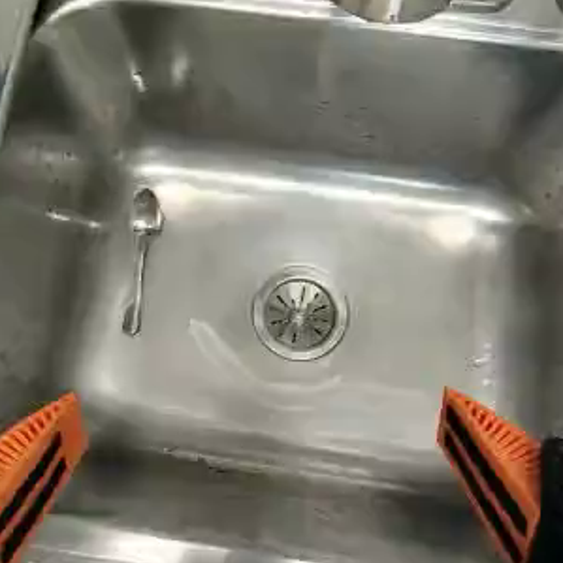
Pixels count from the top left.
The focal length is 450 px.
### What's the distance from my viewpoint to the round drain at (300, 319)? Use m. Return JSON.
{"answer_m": 0.533}

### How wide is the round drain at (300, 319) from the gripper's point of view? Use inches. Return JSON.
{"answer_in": 4.3}

